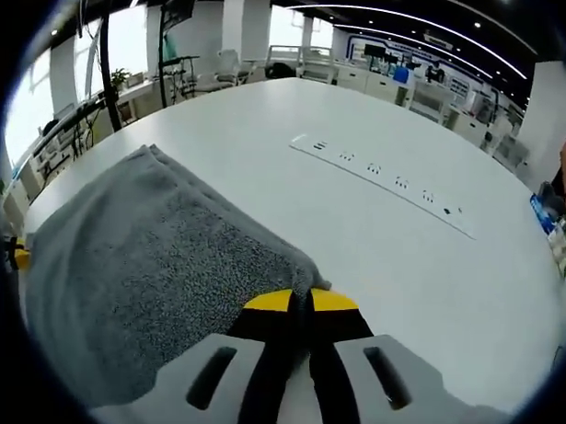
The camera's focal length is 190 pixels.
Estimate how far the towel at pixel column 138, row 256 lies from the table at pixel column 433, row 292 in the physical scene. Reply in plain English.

Straight-line distance, the table at pixel column 433, row 292 to the towel at pixel column 138, row 256: 0.247 meters.

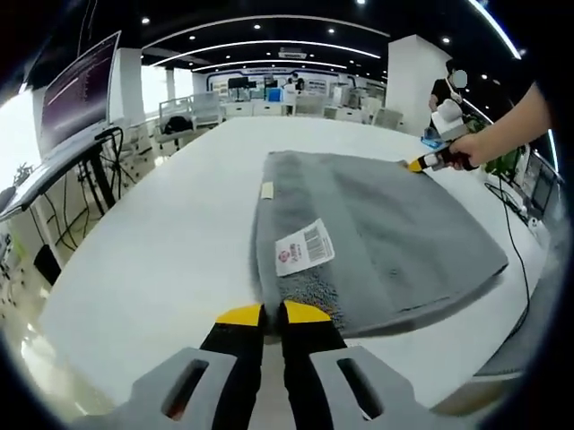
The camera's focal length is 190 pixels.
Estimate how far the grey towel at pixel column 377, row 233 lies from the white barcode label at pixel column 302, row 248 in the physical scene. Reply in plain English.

Straight-line distance, the white barcode label at pixel column 302, row 248 to the grey towel at pixel column 377, row 233: 0.082 meters.

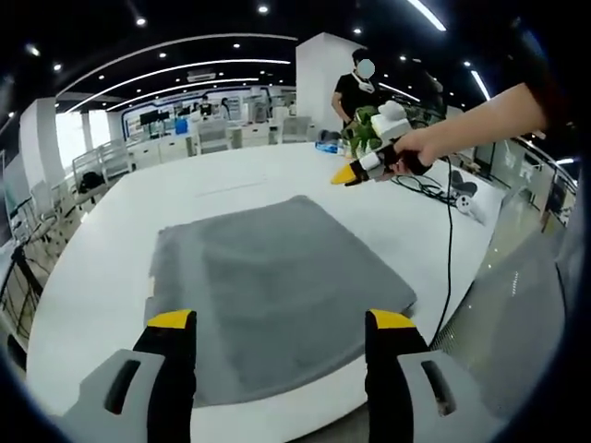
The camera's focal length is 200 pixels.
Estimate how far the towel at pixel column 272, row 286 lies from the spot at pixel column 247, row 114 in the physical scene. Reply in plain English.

Straight-line distance, the spot at pixel column 247, row 114 to the towel at pixel column 272, row 286: 3.725 meters.

